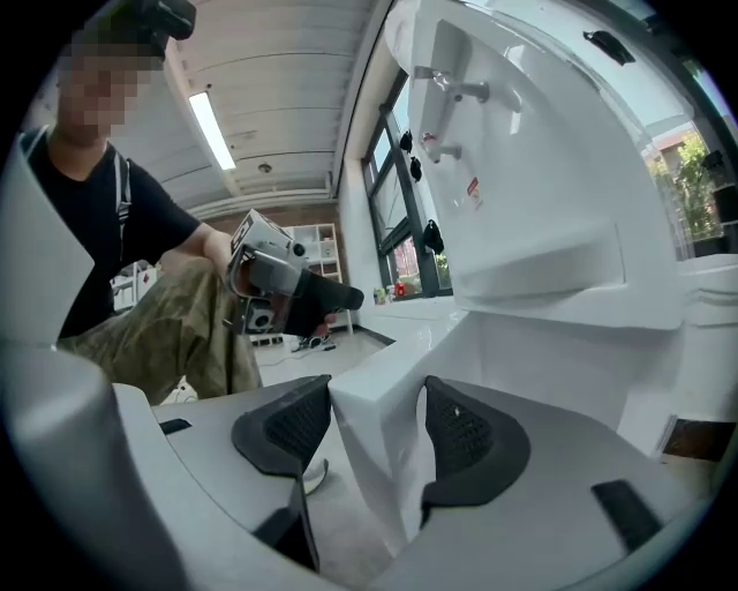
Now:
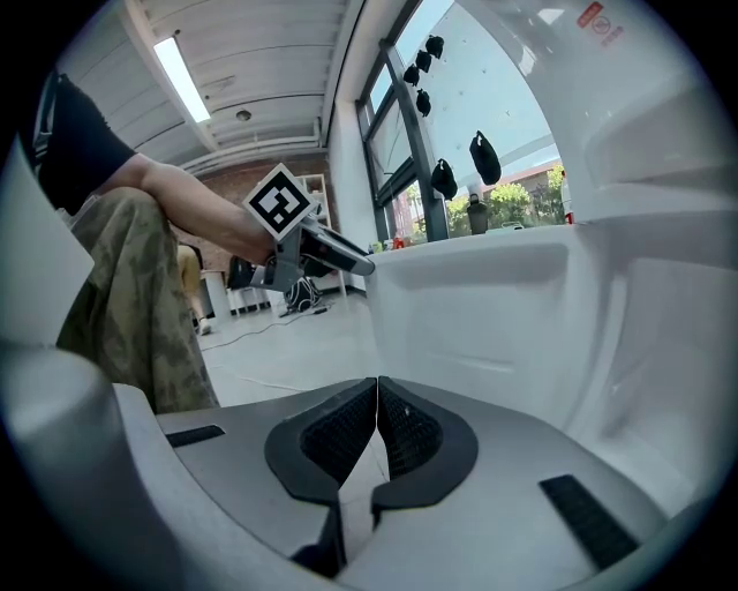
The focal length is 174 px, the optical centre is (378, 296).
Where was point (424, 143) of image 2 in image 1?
[417, 205]
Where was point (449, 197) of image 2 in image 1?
[438, 253]
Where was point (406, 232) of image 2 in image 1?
[407, 279]
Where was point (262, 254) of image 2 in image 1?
moved
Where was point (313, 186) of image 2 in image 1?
[324, 234]
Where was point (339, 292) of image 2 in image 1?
[347, 331]
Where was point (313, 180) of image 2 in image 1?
[324, 228]
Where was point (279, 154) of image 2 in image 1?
[295, 203]
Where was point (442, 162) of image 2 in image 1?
[431, 222]
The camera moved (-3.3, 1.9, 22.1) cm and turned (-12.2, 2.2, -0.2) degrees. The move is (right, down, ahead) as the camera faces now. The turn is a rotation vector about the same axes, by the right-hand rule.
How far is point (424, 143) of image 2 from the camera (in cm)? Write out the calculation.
Same point in image 1: (417, 205)
Lens distortion: too large to triangulate
Depth by eye ≈ 94.2 cm
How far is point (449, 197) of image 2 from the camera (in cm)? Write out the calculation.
Same point in image 1: (438, 253)
Lens distortion: too large to triangulate
Depth by eye ≈ 93.4 cm
